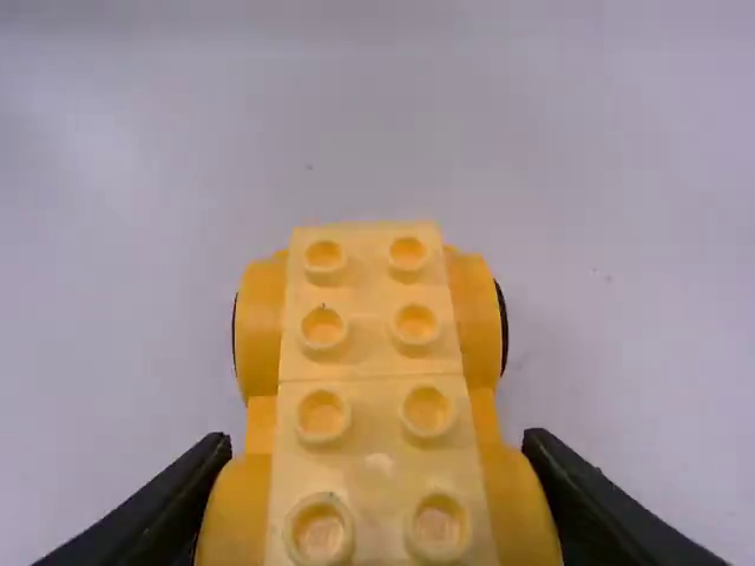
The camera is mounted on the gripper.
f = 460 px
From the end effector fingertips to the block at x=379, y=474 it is 3cm.
